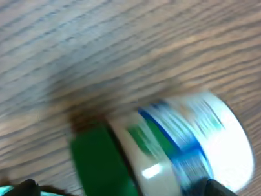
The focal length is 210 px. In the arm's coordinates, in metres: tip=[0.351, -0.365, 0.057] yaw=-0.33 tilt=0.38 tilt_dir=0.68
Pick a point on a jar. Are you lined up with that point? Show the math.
Jar: at (182, 155)
Where the gripper would land: (116, 191)
Offset right in the image: about 0.032 m
Offset up in the image: about 0.015 m
Image right, in the arm's axes = (cos(yaw), sin(yaw)) = (cos(-0.33), sin(-0.33)) = (0.946, -0.324)
Image up, in the arm's axes = (-sin(yaw), cos(yaw)) = (0.324, 0.946)
Move = offset right * image right + offset up * image up = 0.032 * (0.946, -0.324) + 0.015 * (0.324, 0.946) = (0.035, 0.004) m
New position = tip + move = (0.351, -0.365) + (0.035, 0.004) = (0.386, -0.361) m
Distance to move = sqrt(0.035^2 + 0.004^2) = 0.035 m
Lined up (within 0.02 m)? 0.035 >= 0.02, so no
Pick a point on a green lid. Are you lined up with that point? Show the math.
Green lid: at (104, 181)
Where the gripper would land: (116, 191)
Offset right in the image: about -0.004 m
Offset up in the image: about 0.004 m
Image right, in the arm's axes = (cos(yaw), sin(yaw)) = (cos(-0.33), sin(-0.33)) = (0.946, -0.324)
Image up, in the arm's axes = (-sin(yaw), cos(yaw)) = (0.324, 0.946)
Move = offset right * image right + offset up * image up = -0.004 * (0.946, -0.324) + 0.004 * (0.324, 0.946) = (-0.002, 0.005) m
New position = tip + move = (0.351, -0.365) + (-0.002, 0.005) = (0.349, -0.360) m
Distance to move = sqrt((-0.002)^2 + 0.005^2) = 0.005 m
Lined up (within 0.02 m)? 0.005 < 0.02, so yes
